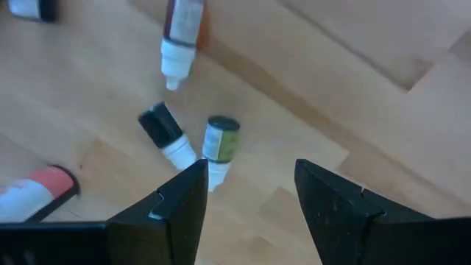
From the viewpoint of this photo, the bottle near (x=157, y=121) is 14 centimeters away.
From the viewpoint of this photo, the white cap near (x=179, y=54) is 12 centimeters away.
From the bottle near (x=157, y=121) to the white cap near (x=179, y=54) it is 4 centimeters.
